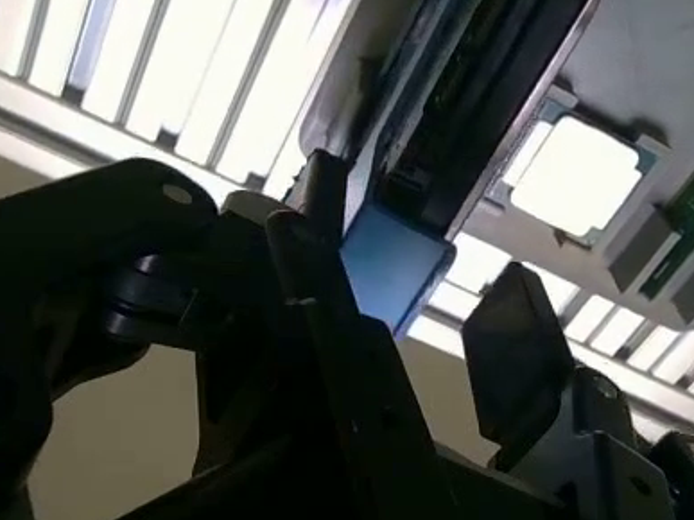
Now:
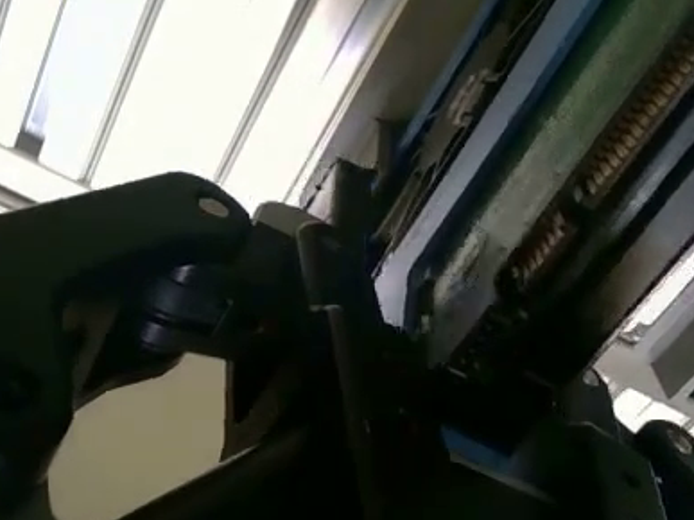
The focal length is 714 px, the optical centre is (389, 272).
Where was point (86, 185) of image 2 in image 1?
[119, 129]
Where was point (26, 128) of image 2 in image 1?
[69, 81]
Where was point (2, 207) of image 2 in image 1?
[51, 151]
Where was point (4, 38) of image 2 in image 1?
[51, 4]
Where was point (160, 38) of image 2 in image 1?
out of view
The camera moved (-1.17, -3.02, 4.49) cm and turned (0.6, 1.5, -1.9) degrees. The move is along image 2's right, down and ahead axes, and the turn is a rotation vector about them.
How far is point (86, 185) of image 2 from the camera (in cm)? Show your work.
Match in image 1: (119, 129)
Lens distortion: small
Without the rotation = (119, 129) rotated by (-0.6, -1.5, 1.9) degrees = (103, 126)
Parallax in y = 126 - 185 = -59 px
Pixels from centre = 126 - 272 = -146 px
Depth = (focal length · move down - pixels from centre · move ahead) / parallax = (714 · (-3.02) - (-146) · 4.49) / (-59) = (-2156.28 - (-655.54)) / (-59) = -1500.74 / (-59) = 25.4 cm
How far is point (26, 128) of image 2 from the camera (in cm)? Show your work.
Match in image 1: (69, 81)
Lens distortion: small
Without the rotation = (69, 81) rotated by (-0.6, -1.5, 1.9) degrees = (54, 76)
Parallax in y = 76 - 128 = -52 px
Pixels from centre = 76 - 272 = -196 px
Depth = (focal length · move down - pixels from centre · move ahead) / parallax = (714 · (-3.02) - (-196) · 4.49) / (-52) = (-2156.28 - (-880.04)) / (-52) = -1276.24 / (-52) = 24.5 cm
